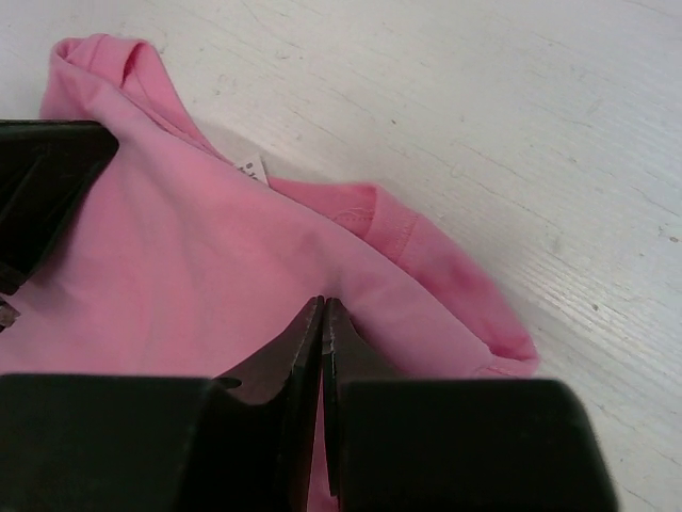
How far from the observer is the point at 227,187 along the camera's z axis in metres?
0.184

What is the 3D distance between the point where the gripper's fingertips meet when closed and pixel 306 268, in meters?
0.030

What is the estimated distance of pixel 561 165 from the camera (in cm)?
15.6

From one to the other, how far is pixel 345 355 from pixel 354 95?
0.130 m

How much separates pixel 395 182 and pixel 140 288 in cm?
13.3

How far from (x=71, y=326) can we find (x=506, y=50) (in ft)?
0.784

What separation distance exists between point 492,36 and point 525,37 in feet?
0.041

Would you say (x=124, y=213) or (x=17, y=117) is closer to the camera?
(x=124, y=213)

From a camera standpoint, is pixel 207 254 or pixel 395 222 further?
pixel 207 254

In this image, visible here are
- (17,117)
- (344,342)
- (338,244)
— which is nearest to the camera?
(344,342)

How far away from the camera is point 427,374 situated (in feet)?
0.506

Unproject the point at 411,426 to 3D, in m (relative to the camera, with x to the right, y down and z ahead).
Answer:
(0.005, 0.012, 0.031)

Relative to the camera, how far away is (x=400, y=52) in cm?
17.6

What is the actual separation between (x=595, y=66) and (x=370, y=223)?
10.2cm

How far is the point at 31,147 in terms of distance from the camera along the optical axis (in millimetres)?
175

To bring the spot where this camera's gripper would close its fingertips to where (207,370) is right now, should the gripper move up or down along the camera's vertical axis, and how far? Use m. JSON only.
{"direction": "down", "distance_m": 0.033}

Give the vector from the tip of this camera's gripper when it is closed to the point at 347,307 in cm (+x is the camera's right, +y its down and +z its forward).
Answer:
(0.9, 0.1, 1.5)

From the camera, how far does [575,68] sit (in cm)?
15.5

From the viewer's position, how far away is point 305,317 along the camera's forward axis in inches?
4.76

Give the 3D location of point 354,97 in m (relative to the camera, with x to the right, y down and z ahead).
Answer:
(0.006, -0.072, 0.181)

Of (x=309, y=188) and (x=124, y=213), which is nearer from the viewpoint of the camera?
(x=309, y=188)

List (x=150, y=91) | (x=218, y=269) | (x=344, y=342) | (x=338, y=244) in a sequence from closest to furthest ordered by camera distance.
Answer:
1. (x=344, y=342)
2. (x=338, y=244)
3. (x=218, y=269)
4. (x=150, y=91)

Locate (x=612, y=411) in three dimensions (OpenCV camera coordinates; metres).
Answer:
(0.097, 0.053, 0.148)

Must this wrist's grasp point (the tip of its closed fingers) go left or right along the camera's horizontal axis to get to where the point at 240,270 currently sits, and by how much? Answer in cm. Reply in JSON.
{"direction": "left", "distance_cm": 3.8}

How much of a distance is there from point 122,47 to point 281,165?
0.362 ft

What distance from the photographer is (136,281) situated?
0.668ft

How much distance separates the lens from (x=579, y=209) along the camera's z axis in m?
0.153
